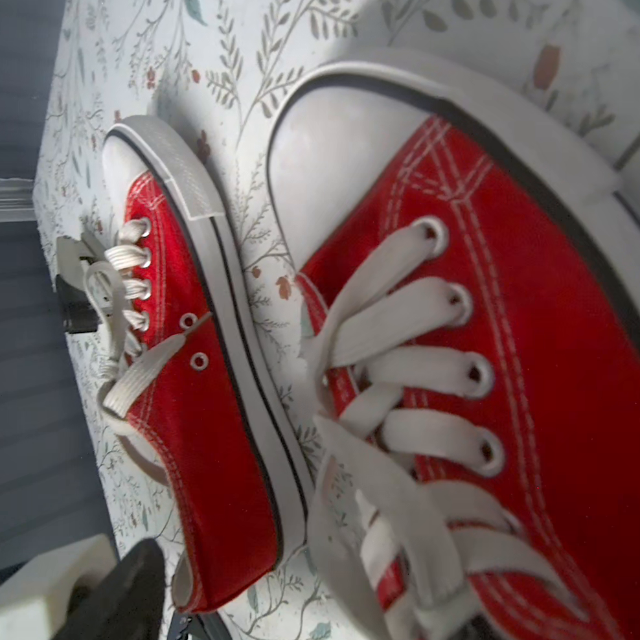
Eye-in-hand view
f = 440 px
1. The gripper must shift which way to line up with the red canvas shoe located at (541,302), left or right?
right
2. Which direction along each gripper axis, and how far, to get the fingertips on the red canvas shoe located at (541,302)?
4.6 cm right, 5.1 cm up, 1.7 cm forward
